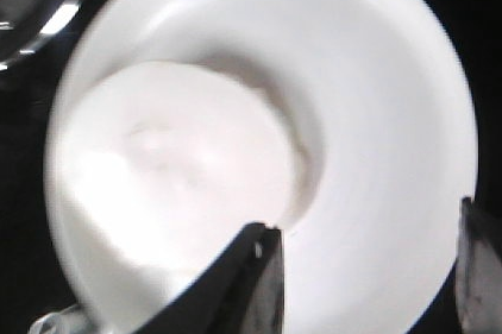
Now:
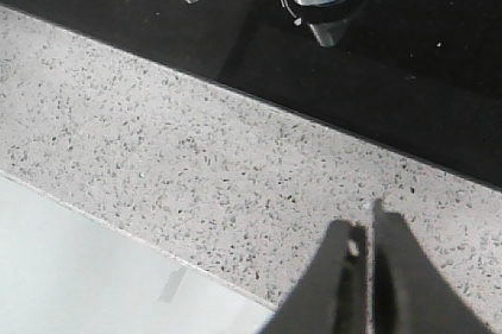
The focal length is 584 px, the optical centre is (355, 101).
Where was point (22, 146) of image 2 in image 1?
out of view
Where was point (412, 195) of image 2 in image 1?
out of view
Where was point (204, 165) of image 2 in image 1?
out of view
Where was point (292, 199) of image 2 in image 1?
out of view
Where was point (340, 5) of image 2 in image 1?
out of view
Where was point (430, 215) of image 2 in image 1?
out of view
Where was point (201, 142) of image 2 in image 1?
out of view
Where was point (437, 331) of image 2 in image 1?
on the gripper
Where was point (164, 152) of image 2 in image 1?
out of view
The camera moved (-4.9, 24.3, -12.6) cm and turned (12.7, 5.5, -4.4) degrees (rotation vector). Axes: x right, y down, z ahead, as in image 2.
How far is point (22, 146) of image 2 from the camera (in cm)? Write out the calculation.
In image 1: out of view, so can't triangulate
Depth by eye ≈ 31.5 cm
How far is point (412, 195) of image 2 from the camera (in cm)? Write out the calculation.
In image 1: out of view, so can't triangulate
Depth by eye ≈ 27.0 cm
